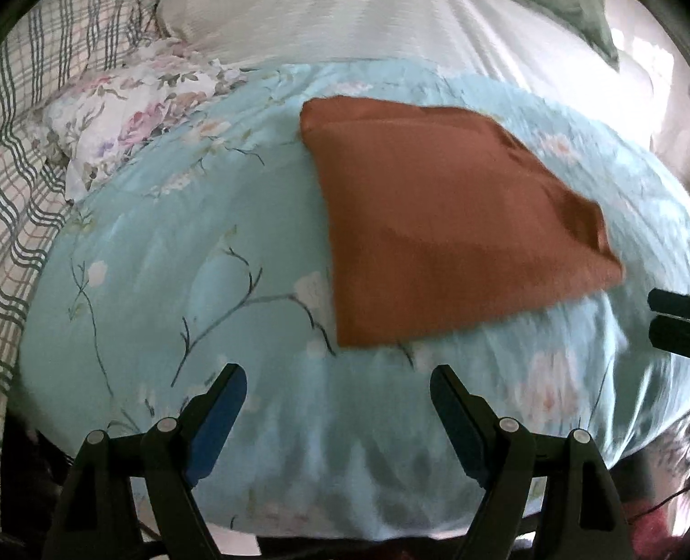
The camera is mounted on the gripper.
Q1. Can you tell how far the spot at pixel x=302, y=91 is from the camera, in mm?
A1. 388 mm.

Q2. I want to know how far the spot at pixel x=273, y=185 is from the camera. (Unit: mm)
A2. 238 mm.

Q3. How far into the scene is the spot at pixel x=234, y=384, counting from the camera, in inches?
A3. 3.8 in.

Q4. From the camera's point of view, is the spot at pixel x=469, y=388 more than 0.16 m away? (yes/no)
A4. No.

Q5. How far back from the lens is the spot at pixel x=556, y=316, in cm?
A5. 14.9 cm.

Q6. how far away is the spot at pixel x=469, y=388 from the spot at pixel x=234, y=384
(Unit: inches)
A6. 4.4 in.

